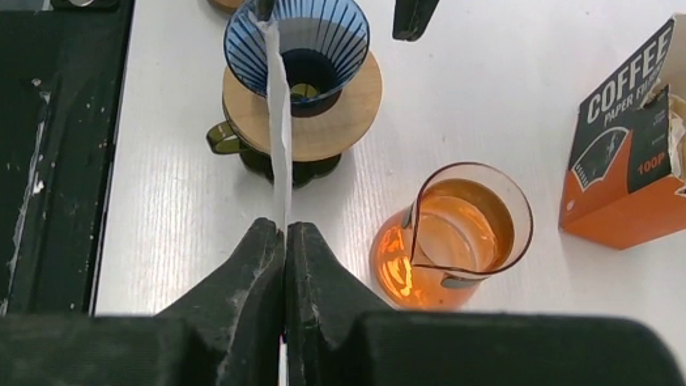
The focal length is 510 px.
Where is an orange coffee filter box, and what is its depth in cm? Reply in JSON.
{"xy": [638, 185], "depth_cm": 34.5}
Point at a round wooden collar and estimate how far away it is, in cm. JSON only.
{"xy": [320, 136], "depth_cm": 36.8}
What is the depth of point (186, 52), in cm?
50.6
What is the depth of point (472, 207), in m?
0.368
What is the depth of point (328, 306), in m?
0.084
